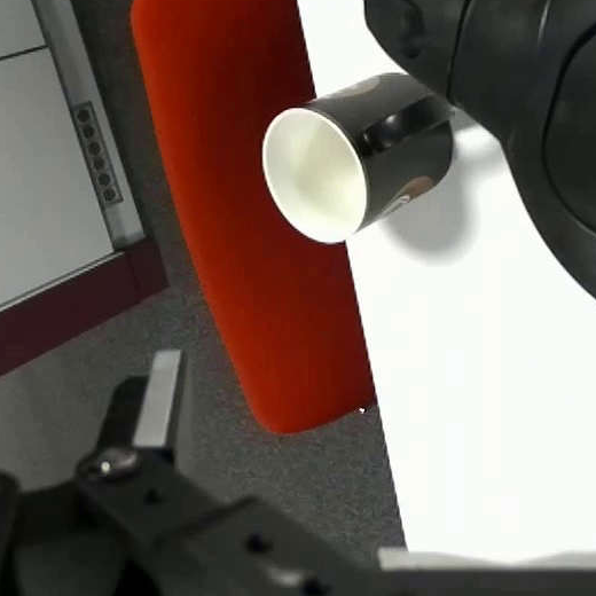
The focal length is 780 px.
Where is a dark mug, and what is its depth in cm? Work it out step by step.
Position in the image: (383, 147)
Edges: (269, 193), (450, 123)
Size in the image = √((450 − 269)² + (193 − 123)²) = 194 px
Real size ≈ 12.5 cm
Depth = focal length × real size ÷ size in the image = 780 × 12.5 ÷ 194 = 50.3 cm
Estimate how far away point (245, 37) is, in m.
0.68
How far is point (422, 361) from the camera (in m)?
0.62
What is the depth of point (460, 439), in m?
0.62
